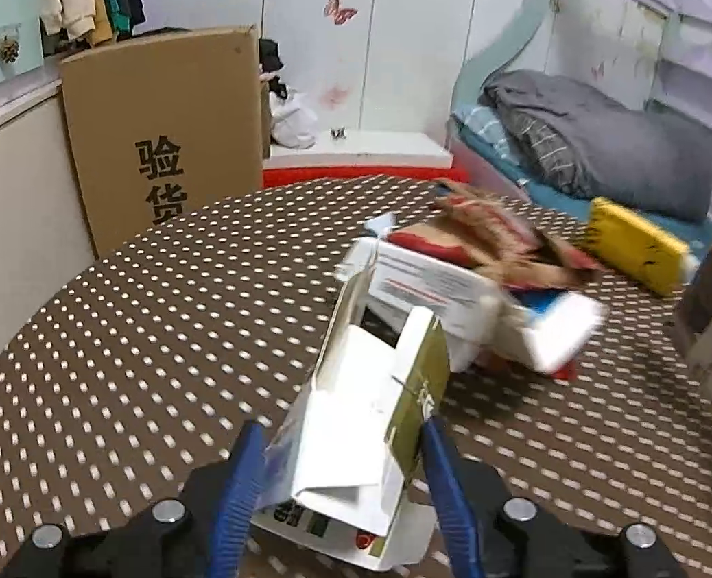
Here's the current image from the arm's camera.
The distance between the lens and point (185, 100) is 788 millimeters.
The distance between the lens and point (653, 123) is 1204 millimeters.
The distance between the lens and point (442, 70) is 1531 millimeters.
